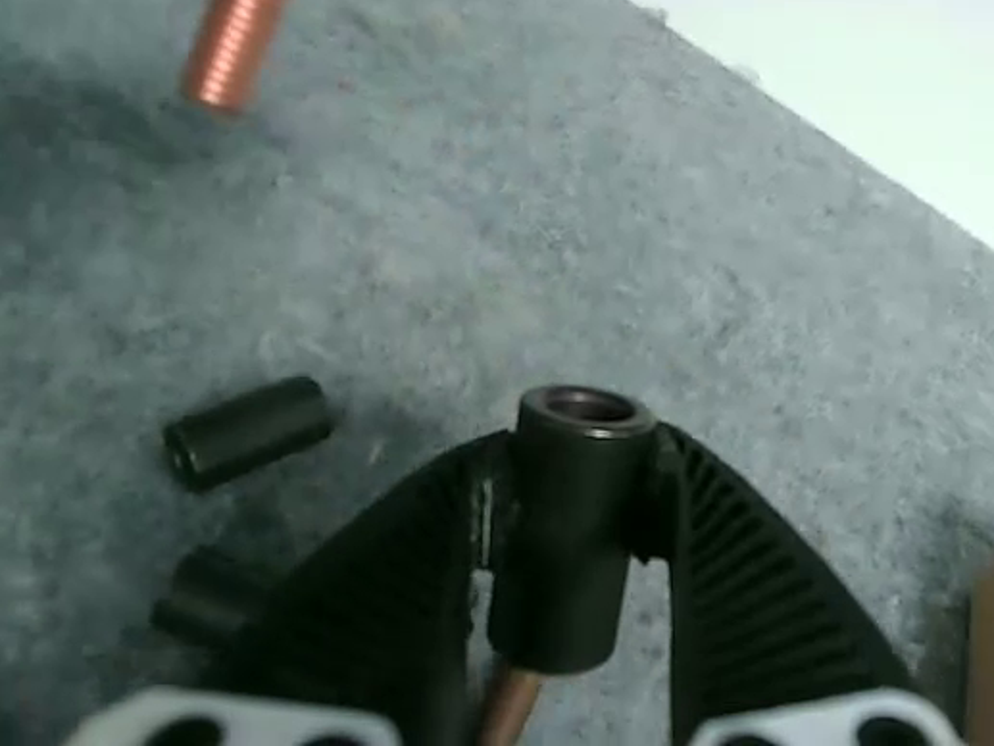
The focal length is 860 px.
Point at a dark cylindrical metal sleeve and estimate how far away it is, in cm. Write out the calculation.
Position in the image: (581, 443)
Edges: (536, 672), (591, 389)
Size in the image = √((591 − 536)² + (672 − 389)²) = 288 px
Real size ≈ 4.3 cm
Depth = focal length × real size / size in the image = 860 × 4.3 / 288 = 12.8 cm
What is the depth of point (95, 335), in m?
0.211
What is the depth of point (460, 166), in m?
0.313
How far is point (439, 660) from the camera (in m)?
0.080
